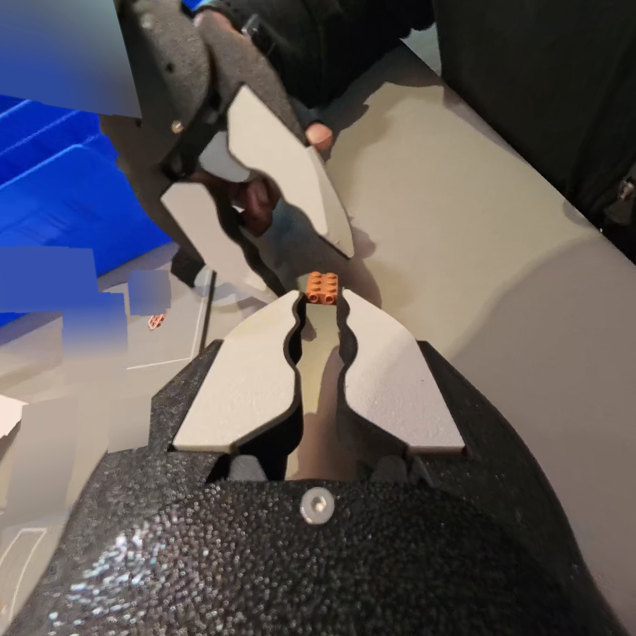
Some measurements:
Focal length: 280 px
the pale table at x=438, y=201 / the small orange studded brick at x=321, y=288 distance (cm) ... 13.9
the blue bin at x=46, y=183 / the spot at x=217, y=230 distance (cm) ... 16.6
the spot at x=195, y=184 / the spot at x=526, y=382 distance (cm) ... 20.1
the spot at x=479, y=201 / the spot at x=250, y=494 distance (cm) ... 23.1
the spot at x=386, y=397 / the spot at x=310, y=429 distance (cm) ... 10.0
